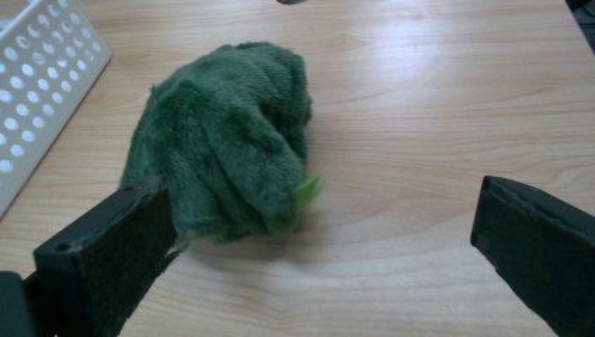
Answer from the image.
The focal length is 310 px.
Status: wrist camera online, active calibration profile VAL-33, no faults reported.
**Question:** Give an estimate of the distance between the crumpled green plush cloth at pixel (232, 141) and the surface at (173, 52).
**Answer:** ~23.1 centimeters

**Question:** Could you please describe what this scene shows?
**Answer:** A crumpled, fuzzy dark green item rests on a light wood-grain surface, with a bright green bit sticking out near its lower edge. Part of a white container with round holes is visible in the upper left corner. Two dark gripper fingers reach in from the left and right sides.

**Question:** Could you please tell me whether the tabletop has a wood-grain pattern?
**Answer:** Yes, the tabletop has a wood-grain pattern.

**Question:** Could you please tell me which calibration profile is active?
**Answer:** Profile VAL-33.

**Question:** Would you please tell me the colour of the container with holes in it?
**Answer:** The container with holes is white.

